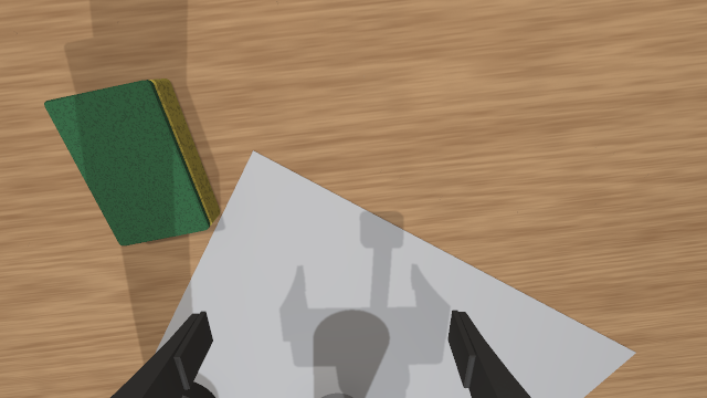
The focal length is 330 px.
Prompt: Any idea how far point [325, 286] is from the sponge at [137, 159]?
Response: Somewhere around 18.4 centimetres.

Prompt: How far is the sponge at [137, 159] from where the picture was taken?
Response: That's 22.6 centimetres.

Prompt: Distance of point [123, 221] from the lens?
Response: 24.3 centimetres.

